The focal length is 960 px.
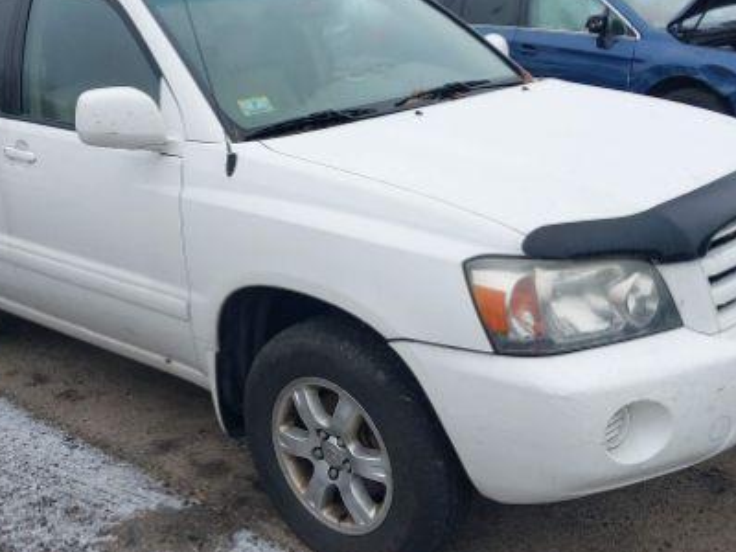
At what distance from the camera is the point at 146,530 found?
318cm

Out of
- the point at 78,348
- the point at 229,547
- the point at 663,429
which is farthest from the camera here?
the point at 78,348

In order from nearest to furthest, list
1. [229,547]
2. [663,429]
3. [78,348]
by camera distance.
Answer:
[663,429] < [229,547] < [78,348]

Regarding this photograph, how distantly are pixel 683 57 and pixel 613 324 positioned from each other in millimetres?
4859

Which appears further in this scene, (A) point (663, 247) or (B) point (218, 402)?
(B) point (218, 402)

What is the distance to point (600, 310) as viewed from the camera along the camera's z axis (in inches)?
96.7

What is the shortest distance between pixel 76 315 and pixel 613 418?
2.25 meters

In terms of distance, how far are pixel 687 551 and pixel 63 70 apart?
2758mm

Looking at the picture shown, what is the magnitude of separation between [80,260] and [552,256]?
1945 millimetres

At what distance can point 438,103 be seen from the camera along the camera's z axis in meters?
3.40

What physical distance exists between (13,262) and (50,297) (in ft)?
0.84

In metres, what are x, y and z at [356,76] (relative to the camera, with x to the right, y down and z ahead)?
(-0.04, -0.71, 3.43)

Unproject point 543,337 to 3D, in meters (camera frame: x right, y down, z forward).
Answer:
(0.43, 0.15, 2.40)

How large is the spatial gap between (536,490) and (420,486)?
12.5 inches

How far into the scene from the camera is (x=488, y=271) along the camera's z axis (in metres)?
2.41

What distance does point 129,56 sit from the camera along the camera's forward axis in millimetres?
3329

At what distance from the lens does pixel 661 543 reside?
118 inches

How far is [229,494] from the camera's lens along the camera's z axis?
11.1ft

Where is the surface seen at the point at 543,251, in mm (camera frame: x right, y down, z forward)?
(430, -61, 2382)

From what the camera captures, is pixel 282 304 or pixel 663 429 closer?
pixel 663 429

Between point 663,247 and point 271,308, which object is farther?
point 271,308

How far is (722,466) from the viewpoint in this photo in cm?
340

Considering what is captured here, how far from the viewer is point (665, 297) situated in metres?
2.50
